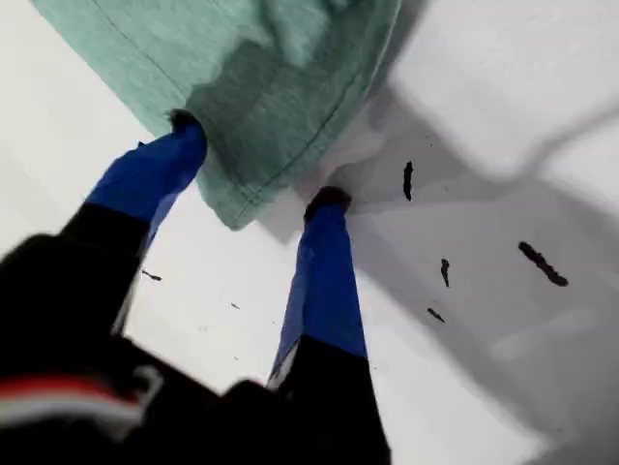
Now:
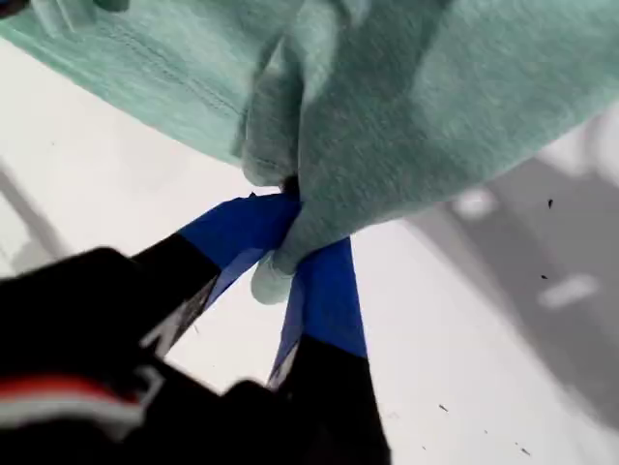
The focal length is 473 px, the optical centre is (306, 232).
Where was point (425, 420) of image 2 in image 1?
[237, 328]
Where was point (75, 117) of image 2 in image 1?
out of view
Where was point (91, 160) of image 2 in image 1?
out of view
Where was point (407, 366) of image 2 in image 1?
[201, 269]
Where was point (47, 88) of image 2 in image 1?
out of view
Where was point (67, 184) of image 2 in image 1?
out of view
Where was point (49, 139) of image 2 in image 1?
out of view
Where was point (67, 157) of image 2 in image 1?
out of view
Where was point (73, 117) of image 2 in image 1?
out of view
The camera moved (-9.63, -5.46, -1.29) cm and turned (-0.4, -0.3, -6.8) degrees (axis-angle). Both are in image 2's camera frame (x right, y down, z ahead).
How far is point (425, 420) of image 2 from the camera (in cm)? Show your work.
Match in image 1: (237, 328)
Lens distortion: small
Corrected for the turn = (237, 328) rotated by (0.4, 0.3, 6.8) degrees = (229, 316)
Disparity in x = 229 − 425 = -196 px
Pixels from centre = 229 − 306 = -77 px
Depth = (focal length × move right − pixels from centre × move ahead) / disparity = (473 × (-9.63) − (-77) × (-1.29)) / (-196) = (-4554.99 − 99.33) / (-196) = -4654.32 / (-196) = 23.7 cm
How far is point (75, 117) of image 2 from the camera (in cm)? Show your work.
Match in image 1: out of view, so can't triangulate
Depth by eye ≈ 27.0 cm
